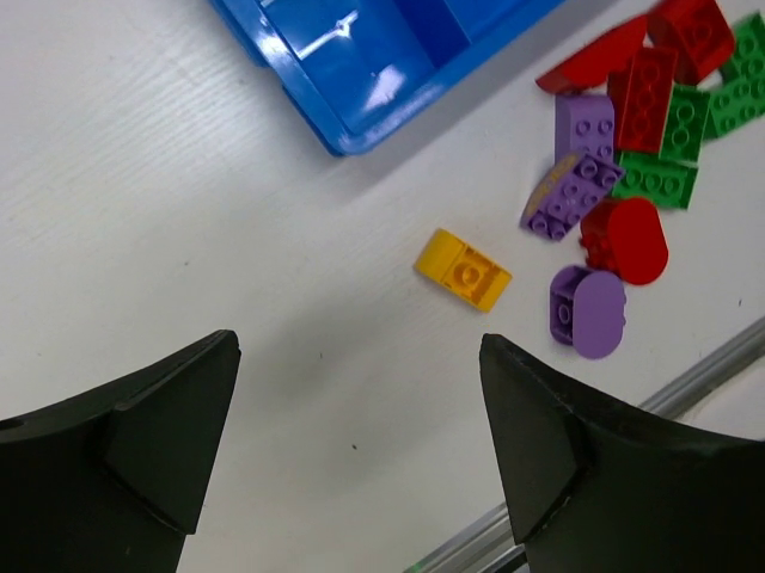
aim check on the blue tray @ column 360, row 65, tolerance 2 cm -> yes
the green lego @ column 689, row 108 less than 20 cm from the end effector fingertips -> no
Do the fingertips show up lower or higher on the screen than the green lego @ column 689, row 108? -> lower
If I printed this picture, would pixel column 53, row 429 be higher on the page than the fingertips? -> no
